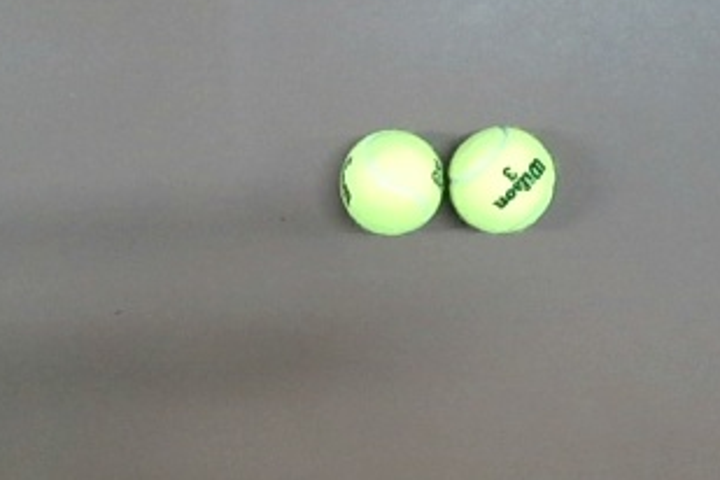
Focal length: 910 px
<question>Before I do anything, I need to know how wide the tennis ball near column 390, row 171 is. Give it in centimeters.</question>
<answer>I'd estimate 6.5 cm.</answer>
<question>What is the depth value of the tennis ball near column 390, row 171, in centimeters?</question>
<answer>It's about 56.0 cm away.</answer>
